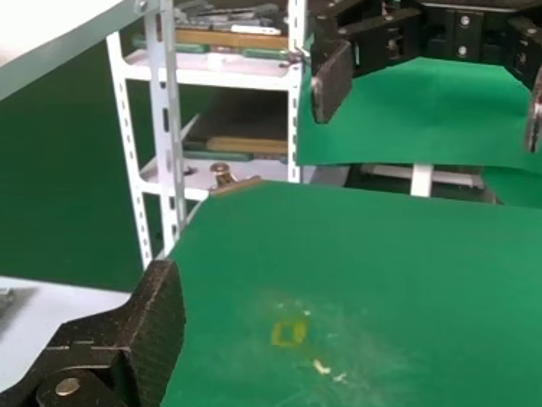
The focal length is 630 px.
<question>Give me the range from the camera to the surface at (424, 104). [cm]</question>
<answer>Its depth is about 139.9 cm.</answer>
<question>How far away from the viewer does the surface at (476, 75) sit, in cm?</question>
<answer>132.6 cm.</answer>
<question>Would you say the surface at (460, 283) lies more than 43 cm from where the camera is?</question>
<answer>Yes</answer>
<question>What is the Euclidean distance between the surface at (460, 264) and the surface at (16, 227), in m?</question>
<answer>Around 2.008 m.</answer>
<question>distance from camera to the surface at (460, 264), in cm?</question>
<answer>About 68.9 cm from the camera.</answer>
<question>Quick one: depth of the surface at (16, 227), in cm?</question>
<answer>235.5 cm, roughly.</answer>
